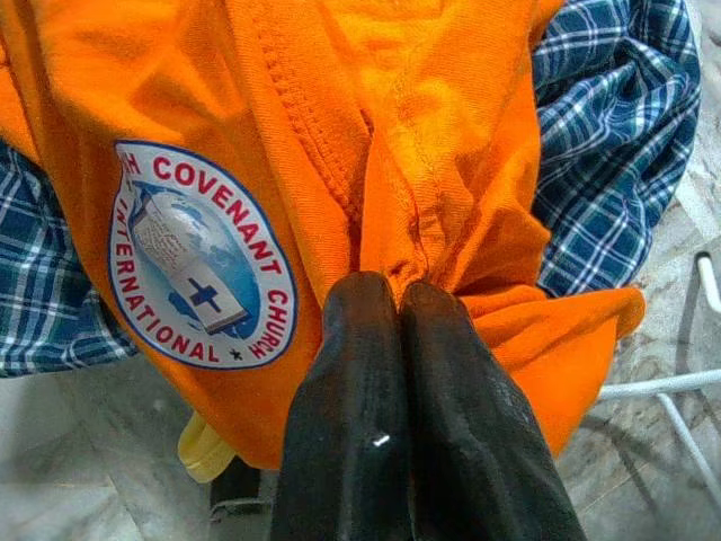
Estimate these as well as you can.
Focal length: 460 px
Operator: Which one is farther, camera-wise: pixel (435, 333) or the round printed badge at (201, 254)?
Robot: round printed badge at (201, 254)
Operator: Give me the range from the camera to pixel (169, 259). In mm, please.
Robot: 176
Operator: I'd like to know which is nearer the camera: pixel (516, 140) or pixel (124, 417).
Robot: pixel (516, 140)
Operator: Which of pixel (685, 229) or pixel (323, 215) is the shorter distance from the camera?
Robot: pixel (323, 215)
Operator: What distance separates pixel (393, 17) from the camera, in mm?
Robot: 118
